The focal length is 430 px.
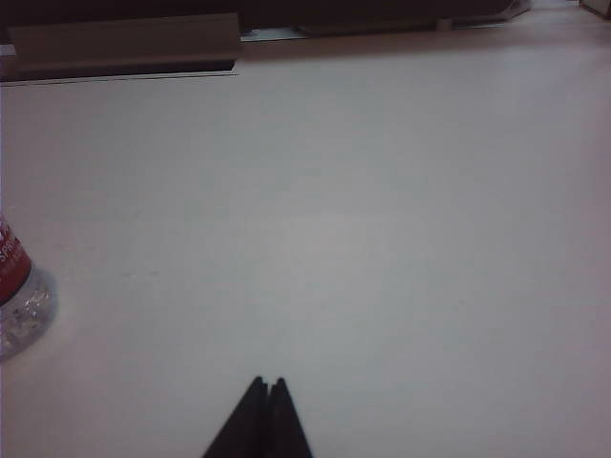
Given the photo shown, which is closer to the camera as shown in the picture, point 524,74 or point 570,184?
point 570,184

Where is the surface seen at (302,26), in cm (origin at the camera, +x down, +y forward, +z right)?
(-32.5, 70.3, -1.4)

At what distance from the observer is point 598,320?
0.799 feet

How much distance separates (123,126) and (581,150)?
1.541ft

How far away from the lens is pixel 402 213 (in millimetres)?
333

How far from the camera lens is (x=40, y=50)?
704 mm

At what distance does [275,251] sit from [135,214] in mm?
131

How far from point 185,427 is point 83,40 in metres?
0.692

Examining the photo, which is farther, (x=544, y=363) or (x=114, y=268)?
(x=114, y=268)

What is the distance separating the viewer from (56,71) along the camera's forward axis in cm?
68.8

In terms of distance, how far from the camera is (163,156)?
1.413ft

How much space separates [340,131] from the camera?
45.0cm

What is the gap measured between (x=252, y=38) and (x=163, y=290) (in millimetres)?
588

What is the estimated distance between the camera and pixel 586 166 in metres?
0.367

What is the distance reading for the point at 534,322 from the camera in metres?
0.245

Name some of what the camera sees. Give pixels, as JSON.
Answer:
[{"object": "cable tray", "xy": [123, 48]}]

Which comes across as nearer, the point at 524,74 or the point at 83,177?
the point at 83,177

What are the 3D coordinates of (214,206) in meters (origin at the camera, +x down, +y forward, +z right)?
(-0.017, 0.357, -0.080)
